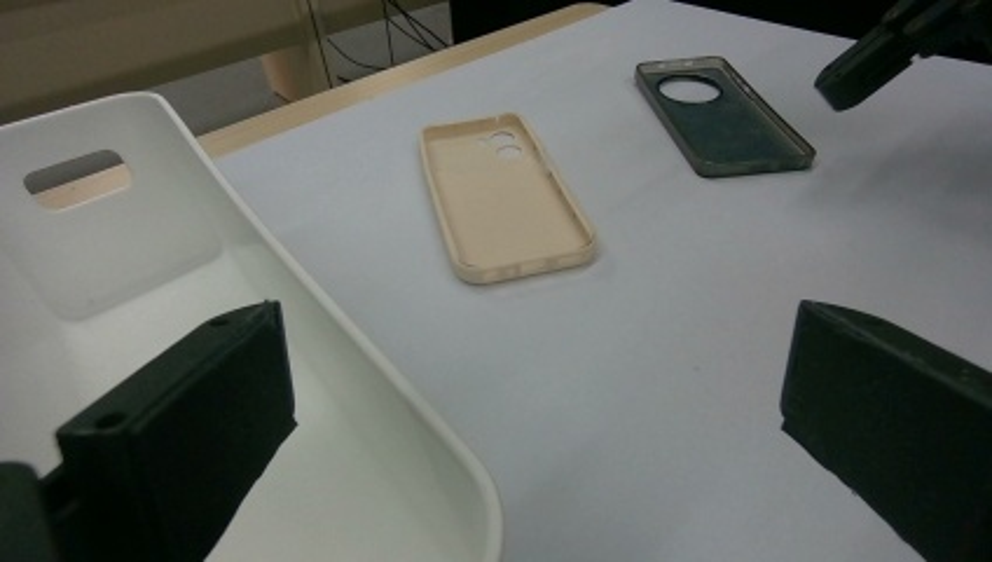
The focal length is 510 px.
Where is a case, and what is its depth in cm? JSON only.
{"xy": [518, 232], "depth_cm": 30.2}
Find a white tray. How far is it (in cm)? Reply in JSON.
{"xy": [125, 265], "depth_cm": 27.0}
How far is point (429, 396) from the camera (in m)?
0.220
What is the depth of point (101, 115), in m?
0.231
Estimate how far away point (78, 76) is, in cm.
132.2
